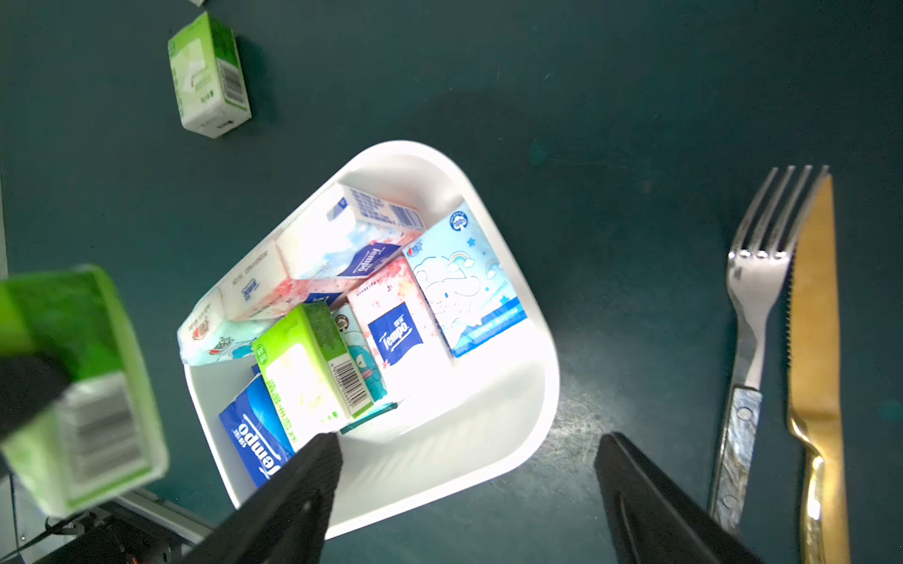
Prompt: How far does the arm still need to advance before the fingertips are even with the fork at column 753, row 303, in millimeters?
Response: 84 mm

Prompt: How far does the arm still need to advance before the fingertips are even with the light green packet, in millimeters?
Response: 7 mm

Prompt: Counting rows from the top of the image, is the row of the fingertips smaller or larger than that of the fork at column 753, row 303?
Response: larger

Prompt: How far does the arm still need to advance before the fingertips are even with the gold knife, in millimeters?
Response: 77 mm

